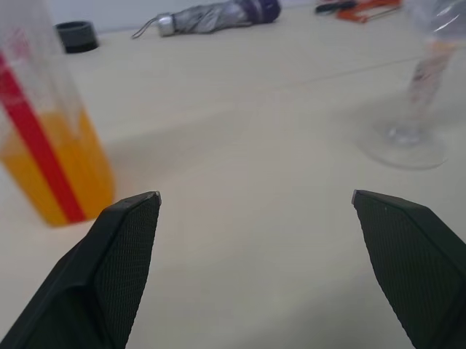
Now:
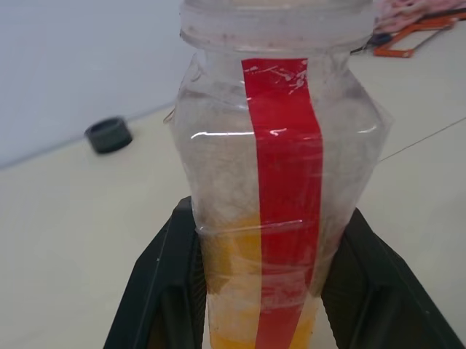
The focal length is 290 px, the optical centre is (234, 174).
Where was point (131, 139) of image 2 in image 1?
[96, 45]
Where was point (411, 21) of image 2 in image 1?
out of view
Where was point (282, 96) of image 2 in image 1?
out of view
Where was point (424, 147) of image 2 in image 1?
[332, 79]
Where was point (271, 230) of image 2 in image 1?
out of view
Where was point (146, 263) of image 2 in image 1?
on the gripper
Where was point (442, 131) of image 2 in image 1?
[353, 73]
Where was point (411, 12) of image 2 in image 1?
out of view
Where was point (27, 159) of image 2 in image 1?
out of view
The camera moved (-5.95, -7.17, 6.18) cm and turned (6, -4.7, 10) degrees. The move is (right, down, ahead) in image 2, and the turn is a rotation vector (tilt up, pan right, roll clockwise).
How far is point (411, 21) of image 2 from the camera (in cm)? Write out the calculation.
In image 1: out of view, so can't triangulate
Depth ≈ 61.8 cm
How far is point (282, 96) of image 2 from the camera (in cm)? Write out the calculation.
In image 1: out of view, so can't triangulate
Depth ≈ 6.2 cm
